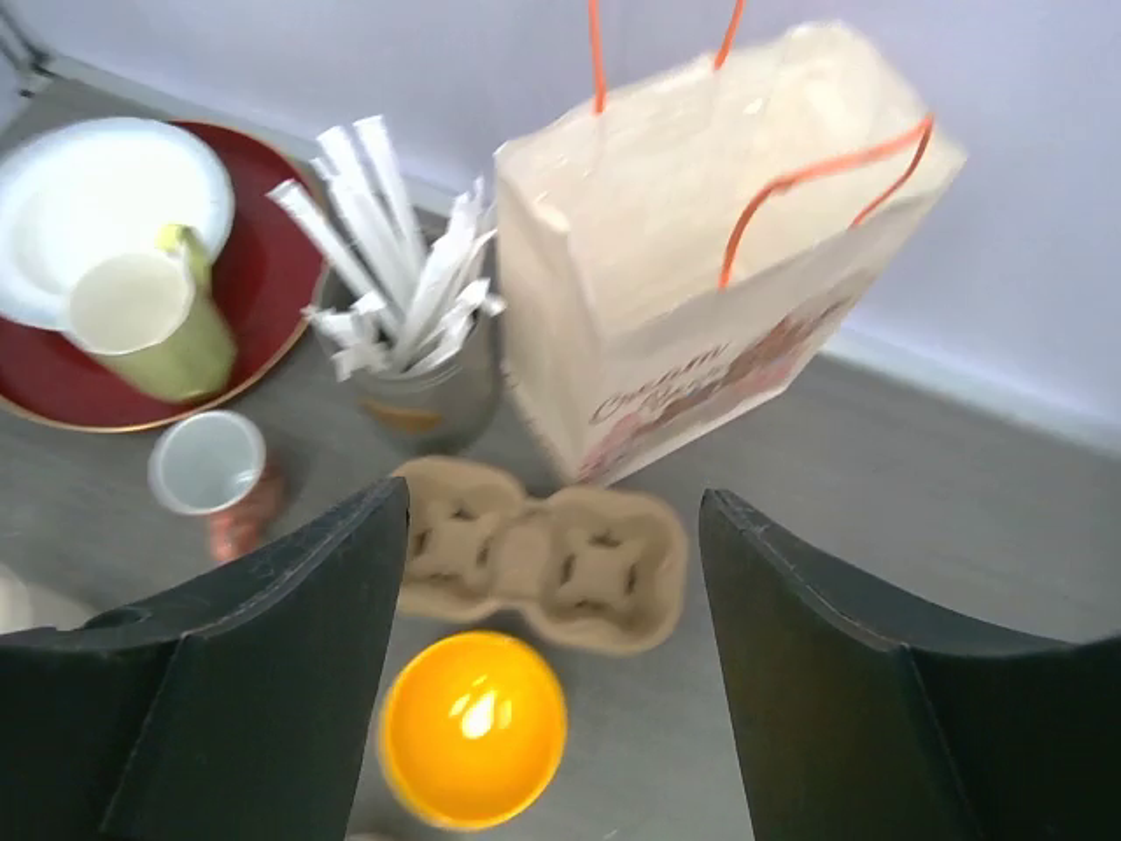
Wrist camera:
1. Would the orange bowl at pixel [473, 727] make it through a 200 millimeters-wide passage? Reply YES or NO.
YES
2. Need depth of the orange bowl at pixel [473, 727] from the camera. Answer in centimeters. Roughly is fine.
45
